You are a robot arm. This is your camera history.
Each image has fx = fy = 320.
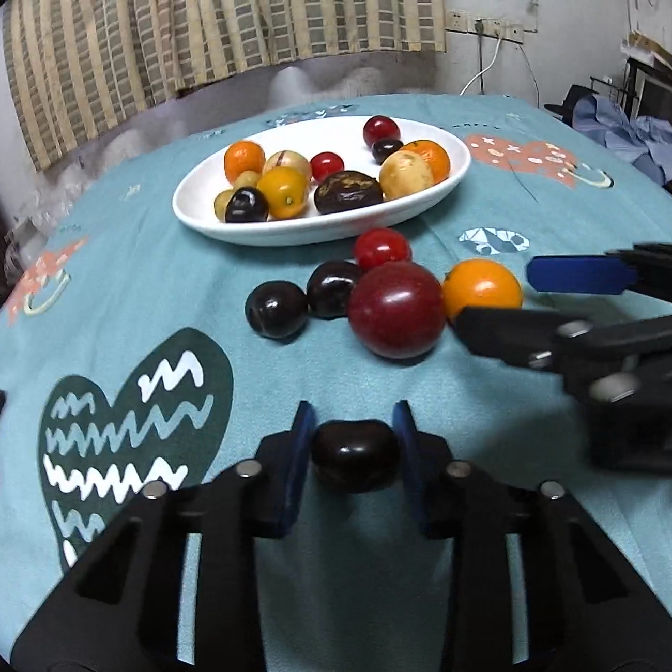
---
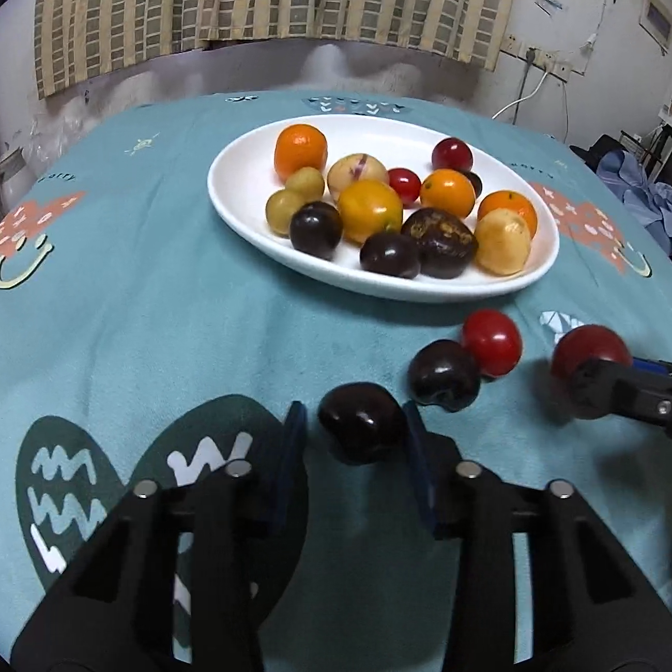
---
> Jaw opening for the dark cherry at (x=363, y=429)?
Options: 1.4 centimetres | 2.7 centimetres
2.7 centimetres
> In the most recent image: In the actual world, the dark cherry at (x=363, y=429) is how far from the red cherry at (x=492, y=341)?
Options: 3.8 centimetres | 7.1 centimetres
7.1 centimetres
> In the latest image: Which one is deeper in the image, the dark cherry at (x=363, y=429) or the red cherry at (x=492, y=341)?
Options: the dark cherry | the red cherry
the red cherry
